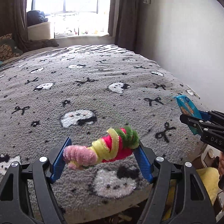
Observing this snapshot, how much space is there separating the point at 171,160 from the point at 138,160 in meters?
0.192

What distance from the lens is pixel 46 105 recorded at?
299 mm

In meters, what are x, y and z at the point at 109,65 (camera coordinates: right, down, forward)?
(-0.009, -0.279, 0.590)

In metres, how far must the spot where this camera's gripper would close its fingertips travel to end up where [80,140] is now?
0.121

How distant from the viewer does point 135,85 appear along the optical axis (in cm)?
44.9

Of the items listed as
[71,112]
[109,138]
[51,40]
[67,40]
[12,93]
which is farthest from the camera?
[67,40]

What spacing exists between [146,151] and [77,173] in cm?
15.4

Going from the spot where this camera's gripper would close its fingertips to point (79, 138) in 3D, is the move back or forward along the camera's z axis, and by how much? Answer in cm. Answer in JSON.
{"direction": "forward", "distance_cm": 10.3}

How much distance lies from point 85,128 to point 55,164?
0.195 metres

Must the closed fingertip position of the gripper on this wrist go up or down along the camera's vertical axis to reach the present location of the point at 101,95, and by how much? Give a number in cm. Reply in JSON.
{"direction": "up", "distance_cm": 9.0}

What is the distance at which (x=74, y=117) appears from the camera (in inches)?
10.92

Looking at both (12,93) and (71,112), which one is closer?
(71,112)

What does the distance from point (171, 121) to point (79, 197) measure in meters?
0.323

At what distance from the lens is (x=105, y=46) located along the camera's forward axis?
1.090 m

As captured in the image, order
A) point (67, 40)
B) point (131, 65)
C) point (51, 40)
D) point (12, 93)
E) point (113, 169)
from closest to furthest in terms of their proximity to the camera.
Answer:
point (113, 169), point (12, 93), point (131, 65), point (51, 40), point (67, 40)

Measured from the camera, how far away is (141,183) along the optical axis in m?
0.177

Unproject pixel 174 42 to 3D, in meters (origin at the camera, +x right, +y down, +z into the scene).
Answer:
(0.888, -0.939, 1.048)

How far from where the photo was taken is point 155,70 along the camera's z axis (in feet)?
2.095

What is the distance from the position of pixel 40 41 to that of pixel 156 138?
174.3cm

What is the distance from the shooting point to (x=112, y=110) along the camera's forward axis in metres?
0.315

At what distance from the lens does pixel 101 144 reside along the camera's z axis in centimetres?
9.3

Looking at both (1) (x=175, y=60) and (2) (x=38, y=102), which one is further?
(1) (x=175, y=60)

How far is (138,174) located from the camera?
0.618 feet

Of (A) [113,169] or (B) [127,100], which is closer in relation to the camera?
(A) [113,169]

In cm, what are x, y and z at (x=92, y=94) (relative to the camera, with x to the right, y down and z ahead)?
(-6.9, -6.0, 36.2)

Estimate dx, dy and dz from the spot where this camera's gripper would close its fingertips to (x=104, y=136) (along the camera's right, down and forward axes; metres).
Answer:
(-0.005, 0.024, 0.118)

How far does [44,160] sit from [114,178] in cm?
15.8
